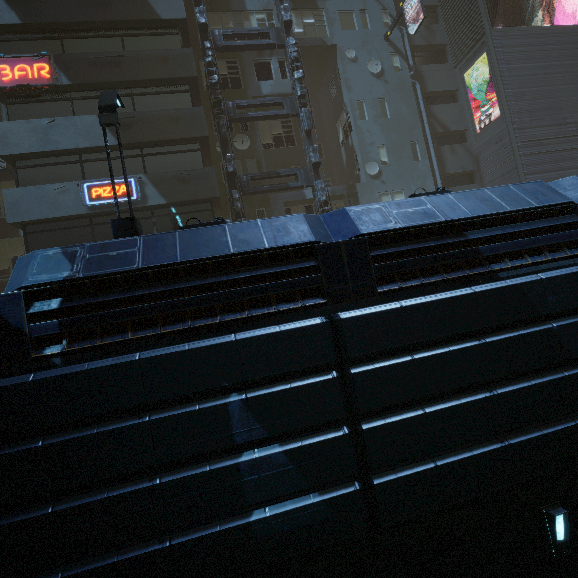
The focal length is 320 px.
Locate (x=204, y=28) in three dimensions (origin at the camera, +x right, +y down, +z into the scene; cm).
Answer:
(-451, -1379, 1739)

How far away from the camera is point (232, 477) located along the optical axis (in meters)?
4.90

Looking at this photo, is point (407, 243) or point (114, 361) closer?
point (114, 361)

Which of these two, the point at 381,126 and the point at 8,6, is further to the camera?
the point at 381,126

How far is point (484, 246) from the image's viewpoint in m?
6.68

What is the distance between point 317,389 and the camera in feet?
17.4

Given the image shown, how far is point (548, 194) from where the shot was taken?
746 cm

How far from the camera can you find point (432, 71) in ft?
77.1

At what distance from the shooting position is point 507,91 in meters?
20.7

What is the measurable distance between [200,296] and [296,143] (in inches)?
723

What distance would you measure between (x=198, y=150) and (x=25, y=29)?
30.5ft

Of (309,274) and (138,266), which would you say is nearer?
(138,266)

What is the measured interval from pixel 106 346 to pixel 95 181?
11.3 m

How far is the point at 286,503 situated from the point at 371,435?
177cm

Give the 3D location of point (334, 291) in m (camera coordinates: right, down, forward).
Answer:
(0.84, 0.06, 6.00)

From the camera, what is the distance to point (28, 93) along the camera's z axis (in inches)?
570

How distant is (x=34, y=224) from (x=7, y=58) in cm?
746

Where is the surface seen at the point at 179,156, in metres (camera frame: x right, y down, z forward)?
(-5.26, -6.30, 15.43)

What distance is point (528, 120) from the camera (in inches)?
815

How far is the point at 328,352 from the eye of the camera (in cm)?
540

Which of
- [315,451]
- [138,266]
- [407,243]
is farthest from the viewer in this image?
[407,243]

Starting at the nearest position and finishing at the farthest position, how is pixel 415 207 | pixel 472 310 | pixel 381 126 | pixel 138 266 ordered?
pixel 138 266 → pixel 472 310 → pixel 415 207 → pixel 381 126

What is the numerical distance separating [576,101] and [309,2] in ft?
60.1
